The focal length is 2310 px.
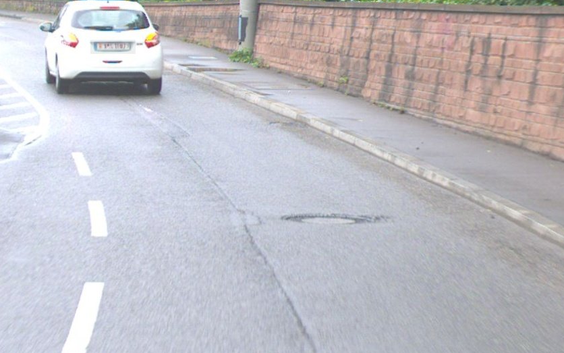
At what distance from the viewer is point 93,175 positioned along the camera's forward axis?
950 inches

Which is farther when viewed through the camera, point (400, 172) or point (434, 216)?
point (400, 172)

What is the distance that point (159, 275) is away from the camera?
15819mm

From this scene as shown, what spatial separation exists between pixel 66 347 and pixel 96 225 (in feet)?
22.1

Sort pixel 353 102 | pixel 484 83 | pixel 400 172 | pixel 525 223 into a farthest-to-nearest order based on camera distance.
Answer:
pixel 353 102, pixel 484 83, pixel 400 172, pixel 525 223

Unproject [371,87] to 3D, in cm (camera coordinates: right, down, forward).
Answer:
(136, -135, 3530)

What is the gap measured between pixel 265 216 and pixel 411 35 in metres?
13.1

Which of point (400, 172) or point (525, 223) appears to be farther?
point (400, 172)

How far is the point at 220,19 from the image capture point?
52248 millimetres

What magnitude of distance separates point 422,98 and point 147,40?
5.95m

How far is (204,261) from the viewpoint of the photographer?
16.6 metres

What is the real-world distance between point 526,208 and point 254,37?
27819mm

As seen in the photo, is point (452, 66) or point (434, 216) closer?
point (434, 216)

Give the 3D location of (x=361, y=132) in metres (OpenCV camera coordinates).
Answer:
(0.99, -0.54, 28.89)

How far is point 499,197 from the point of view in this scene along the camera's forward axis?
21.0 metres

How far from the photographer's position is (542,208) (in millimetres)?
20026

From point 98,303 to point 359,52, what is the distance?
22.4 m

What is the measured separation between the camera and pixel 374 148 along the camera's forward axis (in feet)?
88.2

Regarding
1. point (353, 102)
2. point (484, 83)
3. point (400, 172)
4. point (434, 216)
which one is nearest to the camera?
point (434, 216)

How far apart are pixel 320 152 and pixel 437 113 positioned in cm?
390

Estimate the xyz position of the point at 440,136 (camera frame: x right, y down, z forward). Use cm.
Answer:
(194, -49, 2831)

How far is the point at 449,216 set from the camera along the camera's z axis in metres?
20.3

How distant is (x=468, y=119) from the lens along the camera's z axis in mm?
28850
